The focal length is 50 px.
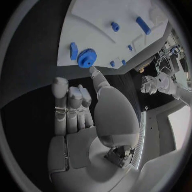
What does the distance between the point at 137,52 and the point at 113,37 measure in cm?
25.1

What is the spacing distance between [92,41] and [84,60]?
4.7 cm

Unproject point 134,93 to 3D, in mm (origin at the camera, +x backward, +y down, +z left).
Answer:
(-1981, -87, -1633)

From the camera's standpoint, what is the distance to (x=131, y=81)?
83.04 inches

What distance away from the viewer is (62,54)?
0.333 ft

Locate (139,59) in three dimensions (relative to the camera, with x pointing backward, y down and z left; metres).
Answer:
(-0.379, -0.272, -0.414)

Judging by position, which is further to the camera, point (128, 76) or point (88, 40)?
point (128, 76)

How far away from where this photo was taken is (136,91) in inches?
90.70

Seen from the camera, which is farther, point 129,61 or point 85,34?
point 129,61

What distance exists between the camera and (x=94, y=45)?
0.120 meters

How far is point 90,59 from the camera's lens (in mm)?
135

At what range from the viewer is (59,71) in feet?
0.492

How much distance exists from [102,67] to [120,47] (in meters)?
0.126

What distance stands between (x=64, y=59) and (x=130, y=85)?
2157mm

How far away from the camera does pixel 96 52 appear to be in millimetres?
151

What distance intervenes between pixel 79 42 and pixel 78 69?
105 mm

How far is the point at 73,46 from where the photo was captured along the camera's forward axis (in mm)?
85

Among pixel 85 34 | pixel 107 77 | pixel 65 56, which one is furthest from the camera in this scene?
pixel 107 77

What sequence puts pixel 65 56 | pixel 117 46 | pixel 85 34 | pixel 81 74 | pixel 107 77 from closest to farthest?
pixel 85 34 < pixel 65 56 < pixel 117 46 < pixel 81 74 < pixel 107 77

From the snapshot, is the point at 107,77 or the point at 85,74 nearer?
the point at 85,74

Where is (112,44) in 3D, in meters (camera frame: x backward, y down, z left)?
(-0.139, -0.128, -0.051)

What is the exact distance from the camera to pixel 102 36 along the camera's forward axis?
0.104m

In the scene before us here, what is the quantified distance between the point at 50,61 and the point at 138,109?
2679 mm
